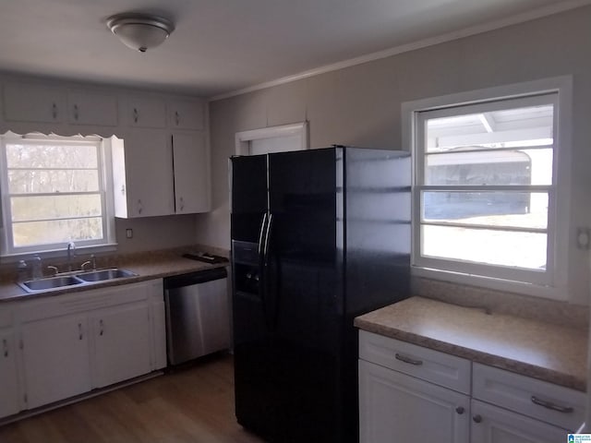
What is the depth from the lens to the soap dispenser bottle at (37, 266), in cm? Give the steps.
Opposite edges: (36, 254), (37, 278)
True size across the view ≈ 18.8 cm
Apparent size = √((37 − 36)² + (278 − 254)²) = 24 px
Focal length ≈ 440 px
Distance from the camera = focal length × true size ÷ apparent size = 440 × 18.8 ÷ 24 = 344.7 cm
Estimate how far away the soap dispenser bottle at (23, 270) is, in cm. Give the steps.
Opposite edges: (22, 259), (24, 281)
True size across the view ≈ 16.9 cm
Apparent size = √((24 − 22)² + (281 − 259)²) = 22 px
Distance from the camera = focal length × true size ÷ apparent size = 440 × 16.9 ÷ 22 = 338.0 cm
